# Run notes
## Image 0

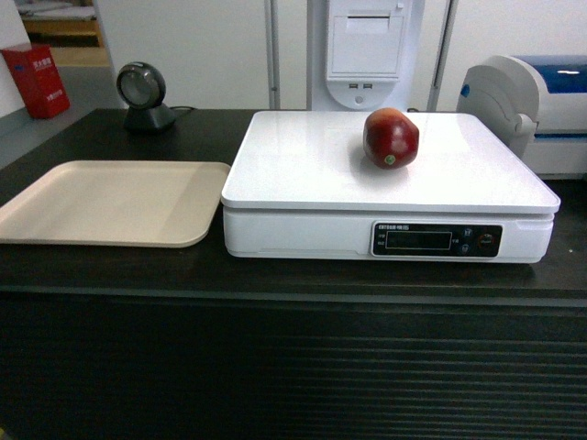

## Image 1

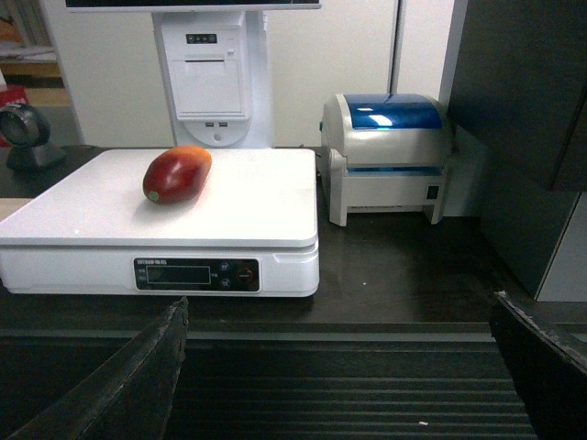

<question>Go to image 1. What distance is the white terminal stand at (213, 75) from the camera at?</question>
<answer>roughly 59.5 centimetres</answer>
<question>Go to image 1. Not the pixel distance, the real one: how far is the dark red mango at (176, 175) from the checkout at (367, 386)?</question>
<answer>roughly 32.5 centimetres</answer>
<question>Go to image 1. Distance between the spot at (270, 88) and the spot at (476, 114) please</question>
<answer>roughly 36.0 centimetres</answer>
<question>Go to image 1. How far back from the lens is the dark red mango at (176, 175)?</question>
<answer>roughly 40.8 centimetres</answer>
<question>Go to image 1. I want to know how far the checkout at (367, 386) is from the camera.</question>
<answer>roughly 43.0 centimetres</answer>
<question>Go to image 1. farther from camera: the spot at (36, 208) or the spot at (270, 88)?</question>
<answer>the spot at (270, 88)</answer>
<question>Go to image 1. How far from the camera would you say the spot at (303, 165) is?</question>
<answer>roughly 54.8 centimetres</answer>
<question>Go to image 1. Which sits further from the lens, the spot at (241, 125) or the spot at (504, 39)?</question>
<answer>the spot at (241, 125)</answer>
